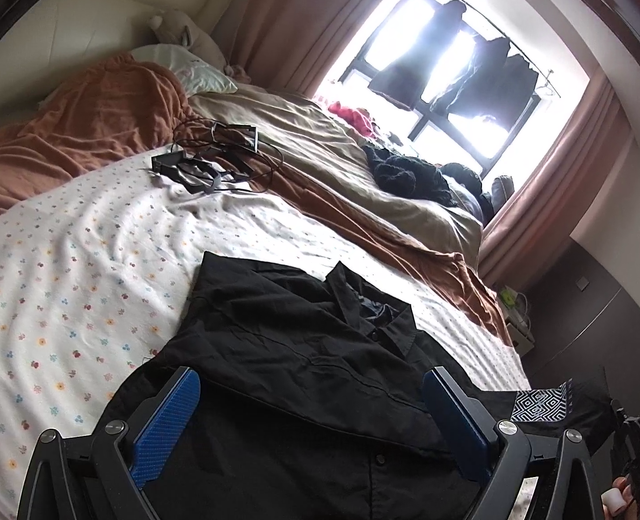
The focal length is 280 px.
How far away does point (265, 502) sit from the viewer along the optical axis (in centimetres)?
13.9

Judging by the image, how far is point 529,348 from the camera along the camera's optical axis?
1.273 metres

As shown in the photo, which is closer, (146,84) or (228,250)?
(228,250)

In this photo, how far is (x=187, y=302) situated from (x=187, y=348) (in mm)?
83

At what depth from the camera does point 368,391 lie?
273mm

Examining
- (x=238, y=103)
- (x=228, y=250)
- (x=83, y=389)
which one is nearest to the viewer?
(x=83, y=389)

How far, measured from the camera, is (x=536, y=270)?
4.637ft

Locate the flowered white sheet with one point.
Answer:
(61,291)

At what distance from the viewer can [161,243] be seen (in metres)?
0.311

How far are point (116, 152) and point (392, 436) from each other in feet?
2.048

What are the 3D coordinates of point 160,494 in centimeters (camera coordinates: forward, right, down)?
(10.4, -10.2, 14.8)

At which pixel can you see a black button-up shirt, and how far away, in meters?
(307, 359), 0.280 meters

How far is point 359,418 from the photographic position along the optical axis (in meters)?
0.236

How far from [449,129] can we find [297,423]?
2.456m

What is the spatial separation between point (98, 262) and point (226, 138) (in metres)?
0.503

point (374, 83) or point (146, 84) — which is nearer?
point (146, 84)

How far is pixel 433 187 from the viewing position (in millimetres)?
1097

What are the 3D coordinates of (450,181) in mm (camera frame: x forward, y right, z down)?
(1614, 853, -532)

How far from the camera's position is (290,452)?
187mm
